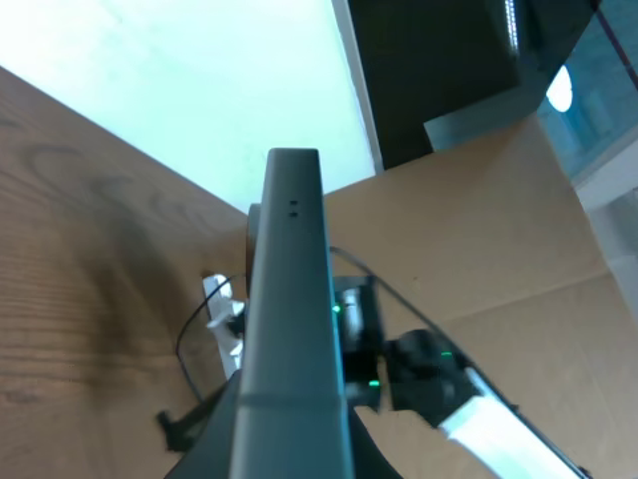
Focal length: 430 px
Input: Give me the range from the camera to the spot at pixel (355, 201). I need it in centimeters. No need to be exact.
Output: 117
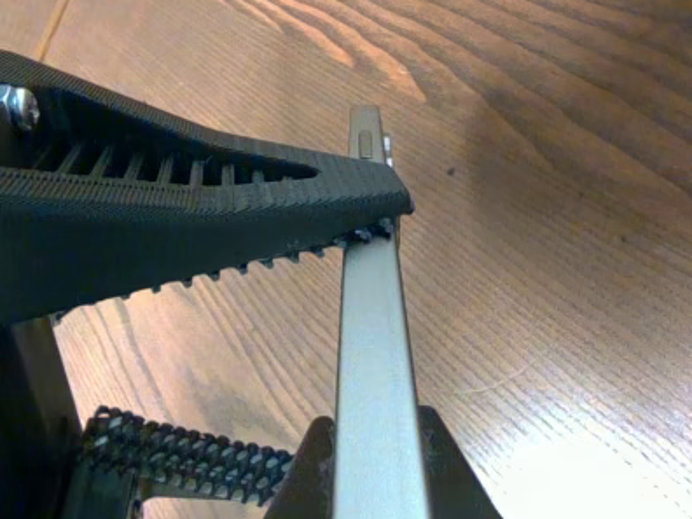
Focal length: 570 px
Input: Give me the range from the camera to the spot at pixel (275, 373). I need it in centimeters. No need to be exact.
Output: 32
